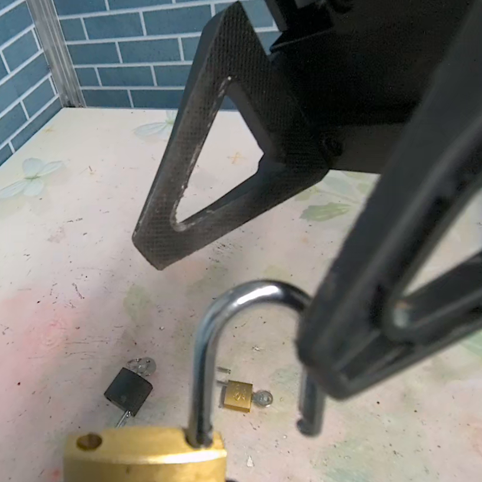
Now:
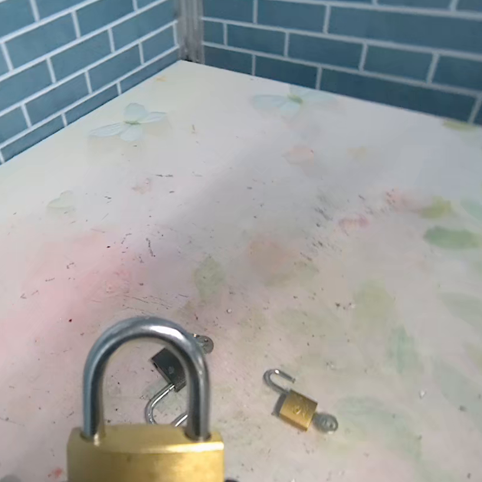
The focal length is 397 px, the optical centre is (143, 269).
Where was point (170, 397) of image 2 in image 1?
[129, 422]
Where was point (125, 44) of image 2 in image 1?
[7, 105]
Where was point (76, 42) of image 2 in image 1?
out of view
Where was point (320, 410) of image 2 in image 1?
[255, 389]
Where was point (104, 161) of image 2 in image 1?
[15, 221]
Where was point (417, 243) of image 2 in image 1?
[298, 224]
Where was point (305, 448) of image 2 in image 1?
[252, 426]
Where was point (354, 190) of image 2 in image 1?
hidden
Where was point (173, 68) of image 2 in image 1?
[59, 117]
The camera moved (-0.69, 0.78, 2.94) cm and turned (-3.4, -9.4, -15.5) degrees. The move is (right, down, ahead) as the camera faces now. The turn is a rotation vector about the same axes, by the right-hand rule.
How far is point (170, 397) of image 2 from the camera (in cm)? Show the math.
In image 1: (129, 422)
Lens distortion: small, but non-square pixels can throw off triangulation
Estimated depth ≈ 30.3 cm
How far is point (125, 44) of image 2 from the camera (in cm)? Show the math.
In image 1: (7, 105)
Lens distortion: small, but non-square pixels can throw off triangulation
Estimated depth ≈ 68.4 cm
